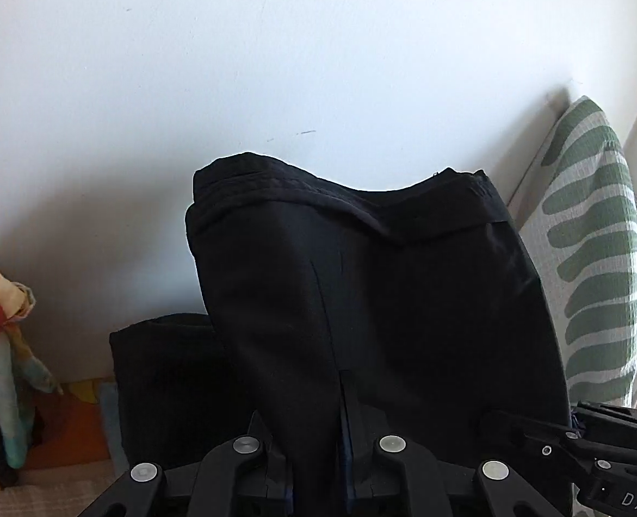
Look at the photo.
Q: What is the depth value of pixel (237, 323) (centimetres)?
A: That's 9.6 centimetres.
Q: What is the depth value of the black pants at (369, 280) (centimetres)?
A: That's 14.9 centimetres.
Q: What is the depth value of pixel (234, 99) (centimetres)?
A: That's 17.3 centimetres.
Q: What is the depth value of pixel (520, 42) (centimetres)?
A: That's 22.7 centimetres.
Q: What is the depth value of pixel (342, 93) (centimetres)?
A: That's 20.2 centimetres.
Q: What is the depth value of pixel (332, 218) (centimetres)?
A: That's 13.8 centimetres.
